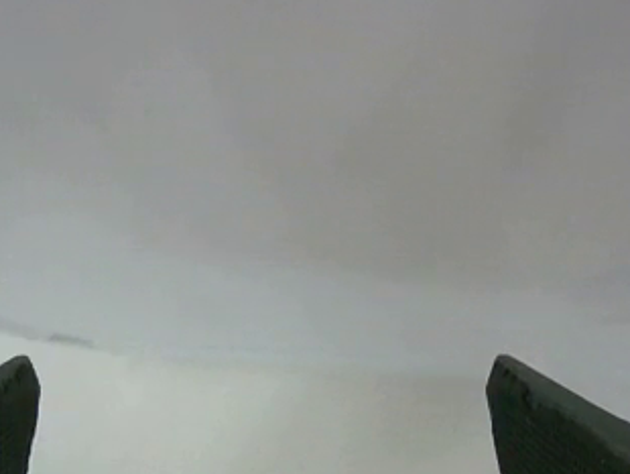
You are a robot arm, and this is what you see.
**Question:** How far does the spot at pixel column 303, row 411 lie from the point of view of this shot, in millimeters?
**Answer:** Roughly 319 mm.

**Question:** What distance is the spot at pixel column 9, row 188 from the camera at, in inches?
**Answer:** Roughly 17.8 in from the viewpoint.

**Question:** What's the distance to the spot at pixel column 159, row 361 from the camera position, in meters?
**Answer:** 0.366 m from the camera.

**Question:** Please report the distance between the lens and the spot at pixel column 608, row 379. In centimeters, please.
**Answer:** Roughly 26.4 cm from the viewpoint.

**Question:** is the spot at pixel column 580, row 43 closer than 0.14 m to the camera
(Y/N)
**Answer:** N

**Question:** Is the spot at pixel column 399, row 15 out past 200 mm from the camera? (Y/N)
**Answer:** Y

